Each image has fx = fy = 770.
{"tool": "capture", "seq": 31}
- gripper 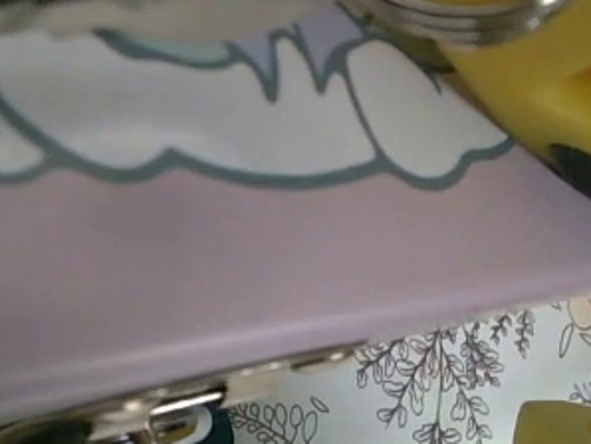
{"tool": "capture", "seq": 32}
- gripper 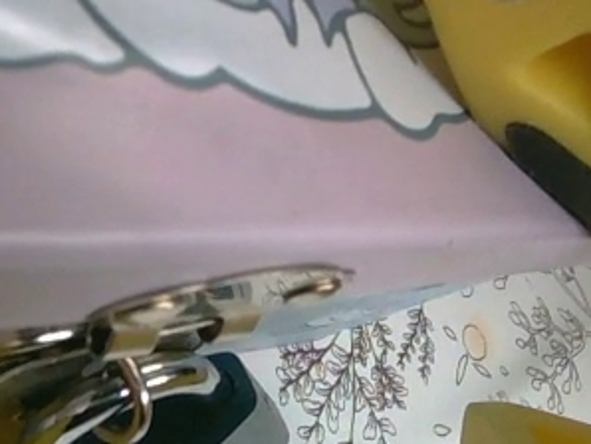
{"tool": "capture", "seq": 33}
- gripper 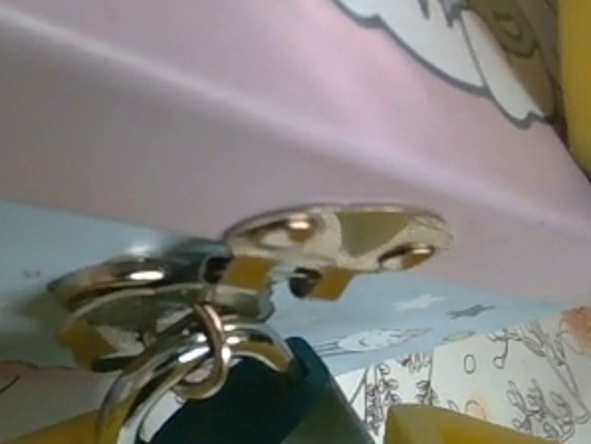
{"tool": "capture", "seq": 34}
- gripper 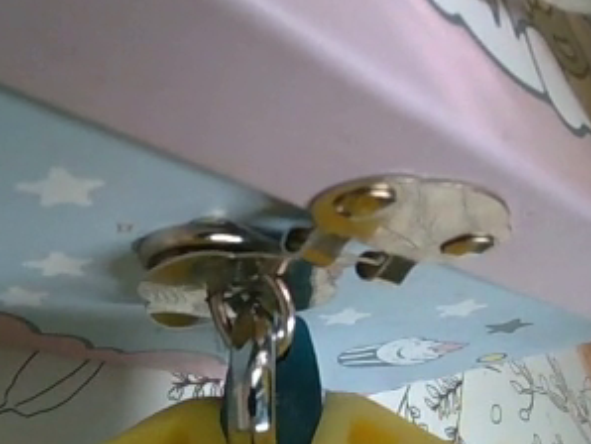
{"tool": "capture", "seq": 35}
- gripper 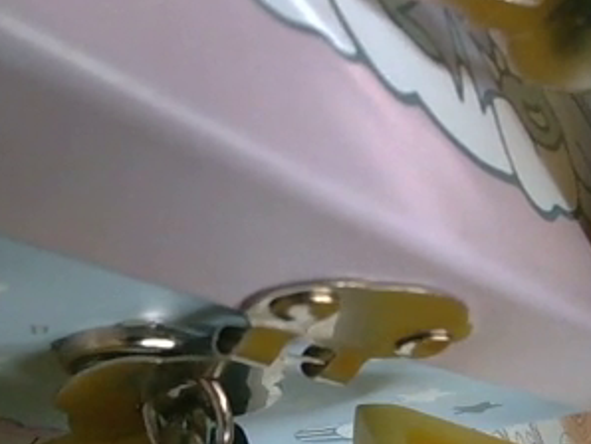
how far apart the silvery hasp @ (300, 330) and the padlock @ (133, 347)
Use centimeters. About 1.4 centimeters.
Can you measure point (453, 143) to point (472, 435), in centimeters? Best guess: 3.9 centimeters.
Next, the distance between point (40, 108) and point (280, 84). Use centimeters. Just about 1.3 centimeters.
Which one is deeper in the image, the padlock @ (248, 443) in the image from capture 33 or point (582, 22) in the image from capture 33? The padlock @ (248, 443) in the image from capture 33 is farther.
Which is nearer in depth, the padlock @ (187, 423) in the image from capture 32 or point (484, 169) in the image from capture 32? Point (484, 169) in the image from capture 32 is closest.
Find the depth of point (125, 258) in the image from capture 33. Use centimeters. Roughly 6.3 centimeters.
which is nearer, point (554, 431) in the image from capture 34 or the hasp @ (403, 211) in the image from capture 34 The hasp @ (403, 211) in the image from capture 34.
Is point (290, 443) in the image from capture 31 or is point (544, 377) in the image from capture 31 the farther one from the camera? I'd go with point (544, 377) in the image from capture 31.
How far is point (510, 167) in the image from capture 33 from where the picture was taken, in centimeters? Around 6.2 centimeters.
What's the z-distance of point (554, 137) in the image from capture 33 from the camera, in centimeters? Close to 7.2 centimeters.
